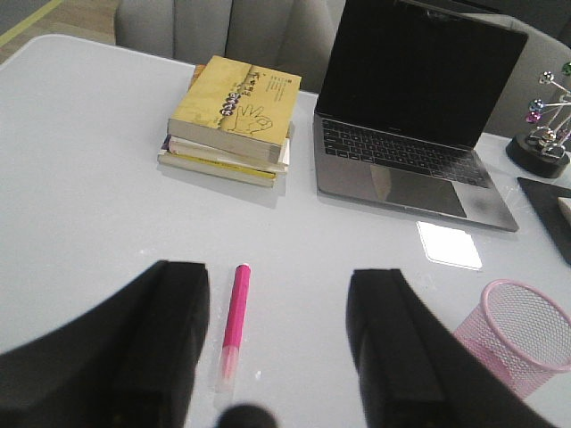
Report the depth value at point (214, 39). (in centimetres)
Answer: 103.2 cm
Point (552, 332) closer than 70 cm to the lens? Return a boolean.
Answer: true
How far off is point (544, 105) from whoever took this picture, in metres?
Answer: 0.753 m
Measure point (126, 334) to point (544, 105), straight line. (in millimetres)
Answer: 838 mm
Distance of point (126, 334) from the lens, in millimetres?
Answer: 83 mm
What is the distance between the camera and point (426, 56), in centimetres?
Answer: 70.6 cm
